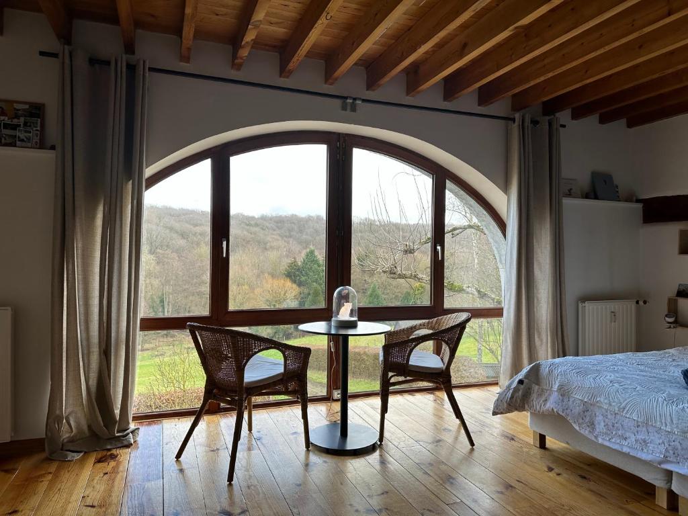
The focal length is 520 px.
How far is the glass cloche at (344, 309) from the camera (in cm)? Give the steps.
Opposite edges: (345, 286), (345, 327)
True size ~ 27.8 cm
Size in pixels = 327 - 286 = 41 px
Distance = focal length * true size / size in pixels = 520 * 27.8 / 41 = 352.6 cm
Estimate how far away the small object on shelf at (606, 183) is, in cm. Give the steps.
Opposite edges: (604, 171), (604, 200)
True size ~ 26.3 cm
Size in pixels = 200 - 171 = 29 px
Distance = focal length * true size / size in pixels = 520 * 26.3 / 29 = 471.6 cm
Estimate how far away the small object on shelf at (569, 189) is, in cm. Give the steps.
Opposite edges: (571, 178), (571, 198)
True size ~ 17.6 cm
Size in pixels = 198 - 178 = 20 px
Distance = focal length * true size / size in pixels = 520 * 17.6 / 20 = 457.6 cm
